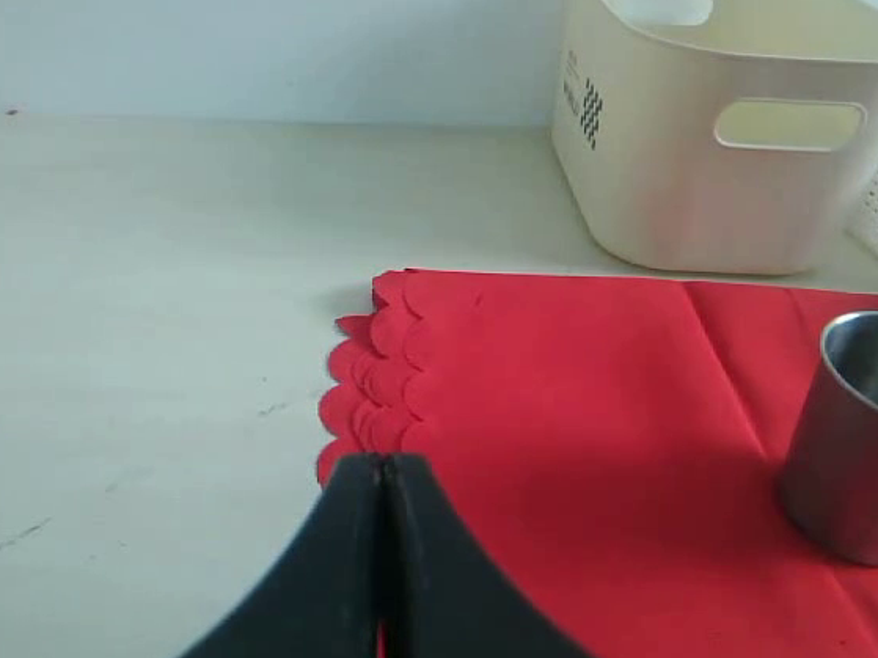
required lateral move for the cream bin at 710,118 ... right
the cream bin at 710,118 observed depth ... 42.6cm
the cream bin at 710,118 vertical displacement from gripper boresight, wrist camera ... 1.7cm up
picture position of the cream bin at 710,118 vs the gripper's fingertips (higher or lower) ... higher
